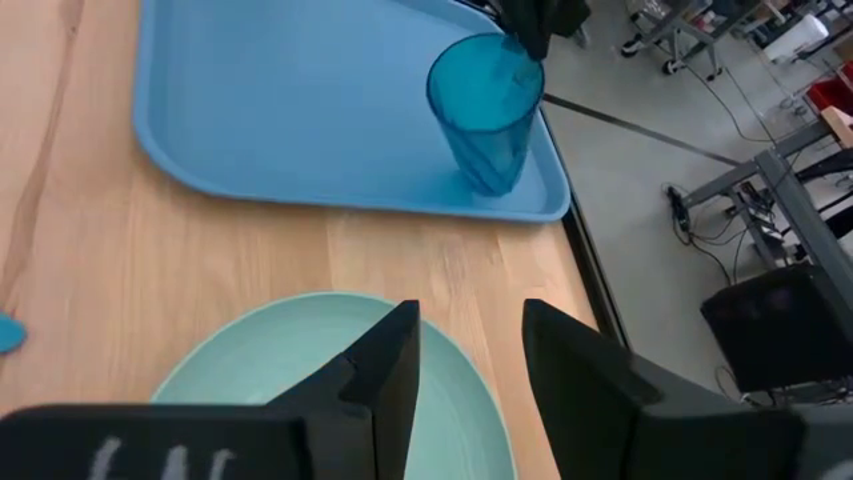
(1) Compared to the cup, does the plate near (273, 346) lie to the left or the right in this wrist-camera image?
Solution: Left.
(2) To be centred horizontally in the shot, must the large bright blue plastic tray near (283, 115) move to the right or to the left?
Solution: Right.
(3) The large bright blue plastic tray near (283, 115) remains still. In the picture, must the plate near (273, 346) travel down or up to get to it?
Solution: Up.
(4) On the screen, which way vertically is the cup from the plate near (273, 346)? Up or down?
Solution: Up.
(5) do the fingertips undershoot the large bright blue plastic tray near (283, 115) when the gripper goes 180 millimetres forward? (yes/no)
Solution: Yes.
